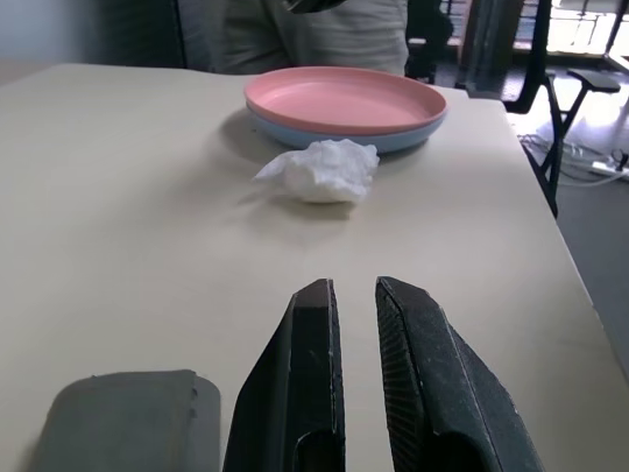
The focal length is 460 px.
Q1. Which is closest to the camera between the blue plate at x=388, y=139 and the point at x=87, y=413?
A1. The point at x=87, y=413

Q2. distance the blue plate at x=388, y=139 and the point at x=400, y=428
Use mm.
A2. 324 millimetres

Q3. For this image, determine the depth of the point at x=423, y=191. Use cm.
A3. 35.1 centimetres

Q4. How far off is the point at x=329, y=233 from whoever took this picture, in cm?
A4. 30.3 centimetres

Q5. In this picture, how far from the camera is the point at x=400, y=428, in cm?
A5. 6.9 centimetres

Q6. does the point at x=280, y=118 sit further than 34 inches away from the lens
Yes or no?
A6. No

